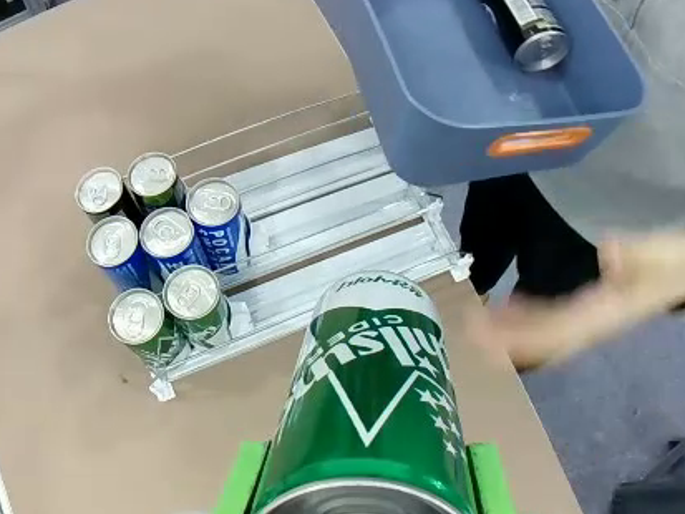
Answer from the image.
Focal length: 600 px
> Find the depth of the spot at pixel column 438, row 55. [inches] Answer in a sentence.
Along the camera's viewing axis, the spot at pixel column 438, row 55 is 19.6 inches out.
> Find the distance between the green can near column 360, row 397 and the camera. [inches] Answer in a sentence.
From where the picture was taken, the green can near column 360, row 397 is about 4.7 inches away.
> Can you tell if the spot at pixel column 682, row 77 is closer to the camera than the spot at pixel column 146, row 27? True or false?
True
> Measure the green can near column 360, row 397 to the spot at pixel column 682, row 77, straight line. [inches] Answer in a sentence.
The actual distance between the green can near column 360, row 397 and the spot at pixel column 682, row 77 is close to 18.9 inches.
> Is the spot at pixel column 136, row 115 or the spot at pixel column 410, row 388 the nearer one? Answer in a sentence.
Of the spot at pixel column 136, row 115 and the spot at pixel column 410, row 388, nearest the camera position is the spot at pixel column 410, row 388.
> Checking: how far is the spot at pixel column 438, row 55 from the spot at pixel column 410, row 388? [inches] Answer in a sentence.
The spot at pixel column 410, row 388 lies at a distance from the spot at pixel column 438, row 55 of about 16.9 inches.
